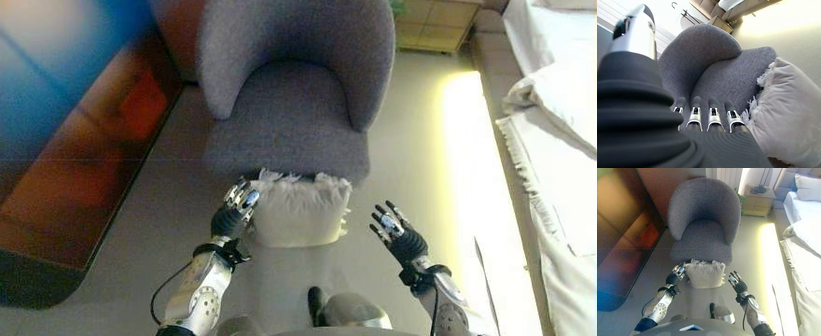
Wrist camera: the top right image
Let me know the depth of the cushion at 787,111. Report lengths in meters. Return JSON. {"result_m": 0.398}
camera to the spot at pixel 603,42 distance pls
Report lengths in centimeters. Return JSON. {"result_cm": 88.5}
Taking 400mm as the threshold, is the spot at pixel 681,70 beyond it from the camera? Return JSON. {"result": true}
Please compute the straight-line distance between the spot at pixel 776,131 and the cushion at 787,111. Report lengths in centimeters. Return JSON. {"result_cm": 7.9}
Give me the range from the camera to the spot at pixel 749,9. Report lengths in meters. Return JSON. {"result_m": 1.377}
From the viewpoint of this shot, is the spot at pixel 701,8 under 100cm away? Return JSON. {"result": false}
